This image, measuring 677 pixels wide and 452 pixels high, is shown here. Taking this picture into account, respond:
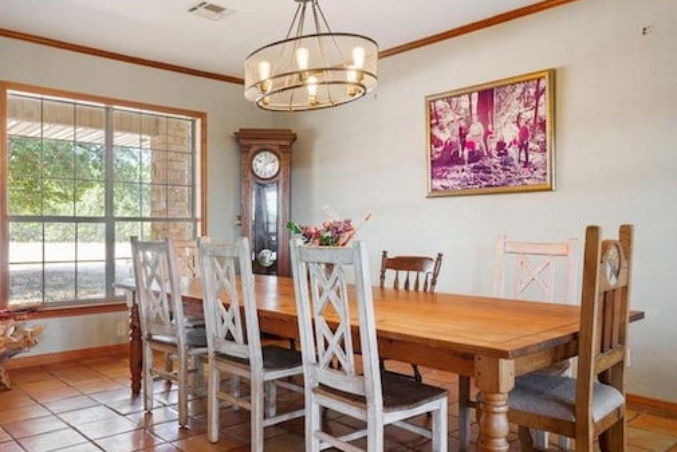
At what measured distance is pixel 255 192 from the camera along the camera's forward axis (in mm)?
5133

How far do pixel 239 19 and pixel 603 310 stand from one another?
3.05 m

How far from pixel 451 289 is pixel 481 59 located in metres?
1.70

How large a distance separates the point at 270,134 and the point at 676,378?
3.64 m

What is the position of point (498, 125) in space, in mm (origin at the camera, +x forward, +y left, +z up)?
(3852, -1108, 700)

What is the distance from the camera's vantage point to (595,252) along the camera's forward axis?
179 cm

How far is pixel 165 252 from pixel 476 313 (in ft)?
5.27

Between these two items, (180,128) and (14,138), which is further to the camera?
(180,128)

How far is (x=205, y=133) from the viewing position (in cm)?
518

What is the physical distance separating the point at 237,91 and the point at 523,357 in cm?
435

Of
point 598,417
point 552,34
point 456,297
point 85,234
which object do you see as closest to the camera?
point 598,417

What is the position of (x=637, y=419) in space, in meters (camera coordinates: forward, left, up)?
(3.08, -1.65, -1.07)

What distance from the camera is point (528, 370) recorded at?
182cm

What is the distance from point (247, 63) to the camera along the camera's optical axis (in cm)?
297

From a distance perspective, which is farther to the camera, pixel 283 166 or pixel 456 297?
pixel 283 166

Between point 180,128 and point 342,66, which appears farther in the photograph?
point 180,128

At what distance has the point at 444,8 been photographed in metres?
3.73

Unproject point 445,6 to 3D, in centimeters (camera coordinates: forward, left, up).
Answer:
(368, -71, 147)

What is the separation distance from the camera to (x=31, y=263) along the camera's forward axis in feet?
13.9

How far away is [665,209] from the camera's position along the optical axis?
3.17 meters

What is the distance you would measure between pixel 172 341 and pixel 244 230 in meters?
2.16

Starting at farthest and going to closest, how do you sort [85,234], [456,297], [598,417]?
[85,234], [456,297], [598,417]

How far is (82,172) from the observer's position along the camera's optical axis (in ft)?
14.8
